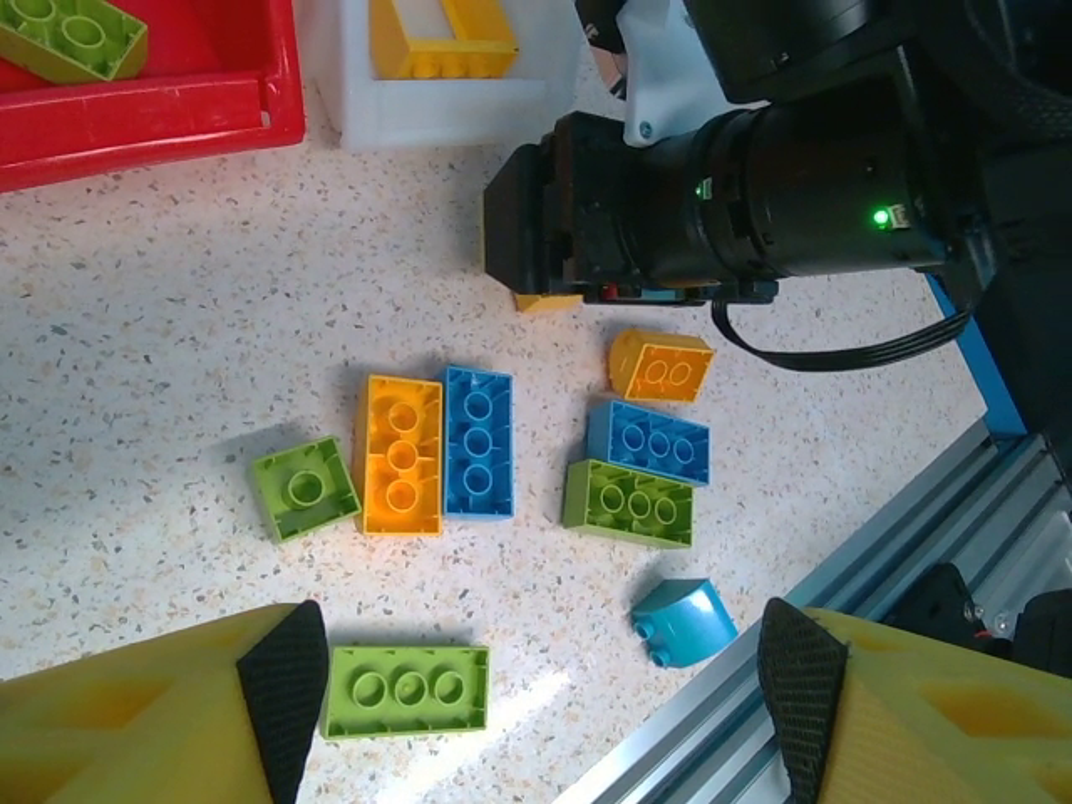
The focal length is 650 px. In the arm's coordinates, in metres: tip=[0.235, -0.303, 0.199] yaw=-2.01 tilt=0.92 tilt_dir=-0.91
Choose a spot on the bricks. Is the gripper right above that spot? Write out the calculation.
Bricks: pixel (478, 439)
Going straight down, the gripper lands at: (295, 622)
Offset right in the picture ≈ 0.065 m
Offset up in the picture ≈ 0.076 m
Picture right, in the arm's axes = (cos(yaw), sin(yaw)) = (cos(-2.01), sin(-2.01)) = (-0.425, -0.905)
Picture up, in the arm's axes = (-sin(yaw), cos(yaw)) = (0.905, -0.425)
Move = offset right × picture right + offset up × picture up = 0.065 × (-0.425, -0.905) + 0.076 × (0.905, -0.425) = (0.041, -0.091) m
Target = tip + move = (0.235, -0.303) + (0.041, -0.091) = (0.276, -0.394) m
Distance to move = √(0.041² + (-0.091)²) = 0.100 m
Lined up (within 0.02 m)? 0.100 ≥ 0.02, so no
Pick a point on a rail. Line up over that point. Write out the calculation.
Rail: pixel (704, 724)
Going straight down, the gripper lands at: (295, 622)
Offset right in the picture ≈ 0.204 m
Offset up in the picture ≈ -0.049 m
Picture right, in the arm's axes = (cos(yaw), sin(yaw)) = (cos(-2.01), sin(-2.01)) = (-0.425, -0.905)
Picture up, in the arm's axes = (-sin(yaw), cos(yaw)) = (0.905, -0.425)
Move = offset right × picture right + offset up × picture up = 0.204 × (-0.425, -0.905) + (-0.049) × (0.905, -0.425) = (-0.131, -0.164) m
Target = tip + move = (0.235, -0.303) + (-0.131, -0.164) = (0.104, -0.467) m
Distance to move = √((-0.131)² + (-0.164)²) = 0.210 m
Already lined up (within 0.02 m)? 0.210 ≥ 0.02, so no
